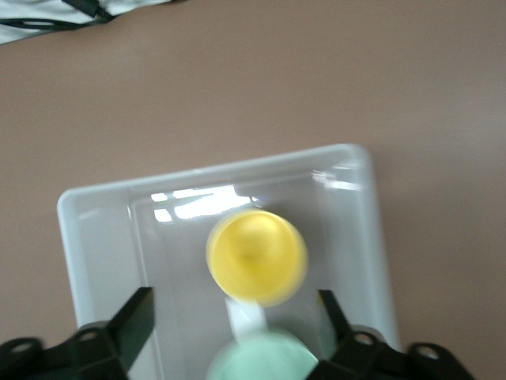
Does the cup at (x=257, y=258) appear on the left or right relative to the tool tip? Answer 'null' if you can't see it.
Right.
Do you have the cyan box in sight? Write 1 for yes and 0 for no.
0
